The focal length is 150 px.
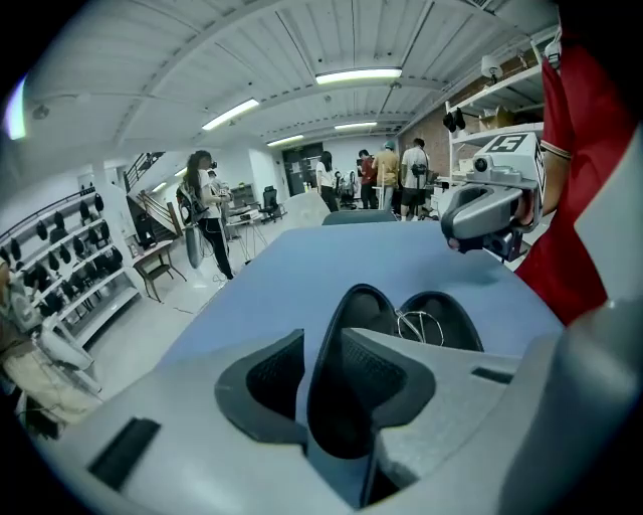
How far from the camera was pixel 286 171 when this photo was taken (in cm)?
542.1

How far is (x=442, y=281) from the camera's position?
232 mm

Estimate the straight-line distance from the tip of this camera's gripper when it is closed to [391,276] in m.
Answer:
0.204

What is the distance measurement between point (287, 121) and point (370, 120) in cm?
242.4

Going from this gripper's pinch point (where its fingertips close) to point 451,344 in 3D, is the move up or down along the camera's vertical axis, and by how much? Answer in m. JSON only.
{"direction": "down", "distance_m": 0.053}

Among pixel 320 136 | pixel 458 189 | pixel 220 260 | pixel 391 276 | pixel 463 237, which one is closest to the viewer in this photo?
pixel 463 237

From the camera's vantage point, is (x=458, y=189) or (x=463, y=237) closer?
(x=463, y=237)

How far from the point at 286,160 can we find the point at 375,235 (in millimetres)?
6226

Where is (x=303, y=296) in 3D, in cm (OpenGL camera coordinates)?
(-3.3, -7.1, -26.1)

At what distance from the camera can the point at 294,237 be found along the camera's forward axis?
511 millimetres

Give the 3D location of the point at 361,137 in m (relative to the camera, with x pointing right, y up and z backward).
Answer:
(1.431, 4.433, -4.734)

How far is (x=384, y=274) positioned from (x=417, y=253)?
11.7cm

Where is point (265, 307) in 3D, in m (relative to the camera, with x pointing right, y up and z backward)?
(-0.098, -0.089, -0.245)

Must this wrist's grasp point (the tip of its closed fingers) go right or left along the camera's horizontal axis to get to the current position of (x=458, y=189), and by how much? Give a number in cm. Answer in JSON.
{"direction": "right", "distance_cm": 17.1}

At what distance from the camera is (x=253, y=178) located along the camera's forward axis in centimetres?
413.9

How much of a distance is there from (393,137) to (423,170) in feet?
14.150

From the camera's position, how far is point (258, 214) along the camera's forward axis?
1.910 meters

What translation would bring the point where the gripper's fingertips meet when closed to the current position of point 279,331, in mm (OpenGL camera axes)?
(-69, -55, -89)

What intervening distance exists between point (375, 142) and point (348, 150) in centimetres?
109.6

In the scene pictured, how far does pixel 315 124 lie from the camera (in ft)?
12.391

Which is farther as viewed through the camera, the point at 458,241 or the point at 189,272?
the point at 189,272

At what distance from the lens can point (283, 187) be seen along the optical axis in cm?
560.3

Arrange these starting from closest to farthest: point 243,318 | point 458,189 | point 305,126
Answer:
point 458,189
point 243,318
point 305,126

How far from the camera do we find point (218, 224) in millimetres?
1398

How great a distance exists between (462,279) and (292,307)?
31.4 cm

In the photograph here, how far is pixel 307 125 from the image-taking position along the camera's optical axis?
3.804m

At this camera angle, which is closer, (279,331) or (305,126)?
(279,331)
